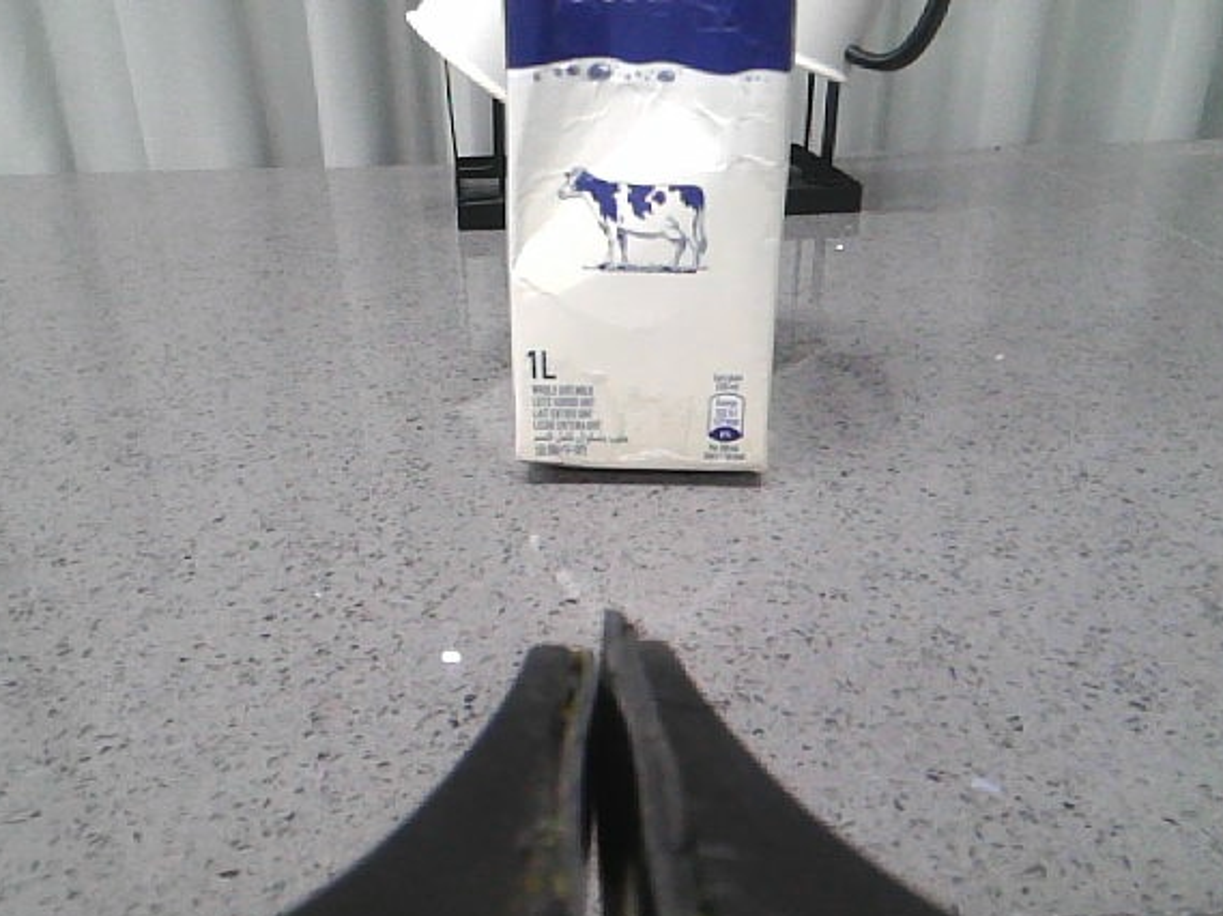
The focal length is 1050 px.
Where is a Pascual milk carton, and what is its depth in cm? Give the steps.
Pixel: (648, 106)
Edge pixels: (508, 235), (779, 235)
Size in pixels = 779 − 508 = 271 px
Physical size ≈ 7.1 cm
Distance = focal length × physical size / size in pixels = 1050 × 7.1 / 271 = 27.5 cm
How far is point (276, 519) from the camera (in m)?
0.297
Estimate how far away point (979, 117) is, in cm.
75.2
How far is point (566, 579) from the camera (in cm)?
26.6
